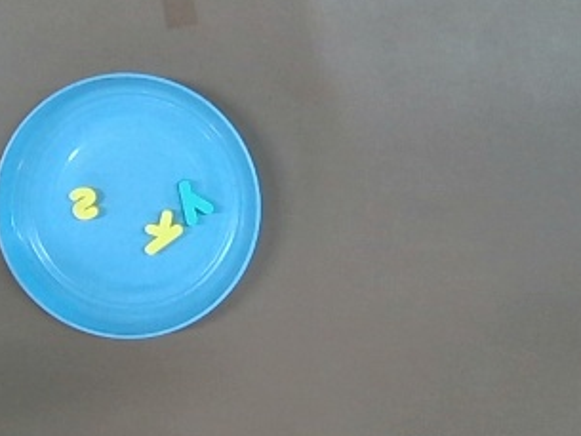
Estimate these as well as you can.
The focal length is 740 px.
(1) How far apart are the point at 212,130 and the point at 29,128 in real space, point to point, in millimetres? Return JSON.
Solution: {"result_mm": 134}
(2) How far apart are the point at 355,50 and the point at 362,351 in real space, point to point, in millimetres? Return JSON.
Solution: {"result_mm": 233}
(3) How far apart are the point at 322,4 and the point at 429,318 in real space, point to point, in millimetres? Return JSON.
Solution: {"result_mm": 256}
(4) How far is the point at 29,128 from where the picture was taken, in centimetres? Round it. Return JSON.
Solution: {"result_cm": 53}
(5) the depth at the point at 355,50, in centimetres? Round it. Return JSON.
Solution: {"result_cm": 56}
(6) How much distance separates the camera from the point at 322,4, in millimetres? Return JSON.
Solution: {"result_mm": 550}
